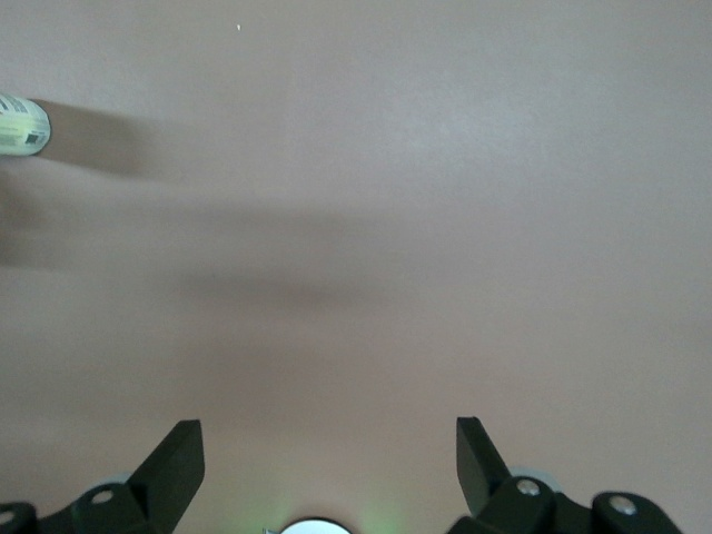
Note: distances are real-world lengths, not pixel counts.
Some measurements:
line length pixel (x=109, y=411) to pixel (x=454, y=108): 67.5 centimeters
pixel (x=35, y=274) range from camera: 61.8 centimeters
pixel (x=454, y=108) or pixel (x=612, y=485) nearer camera: pixel (x=454, y=108)
less depth (pixel (x=660, y=187) vs pixel (x=109, y=411)): pixel (x=660, y=187)
pixel (x=124, y=492) z-depth: 10.7 centimeters
pixel (x=124, y=492) to pixel (x=35, y=274) straight line: 65.6 centimeters
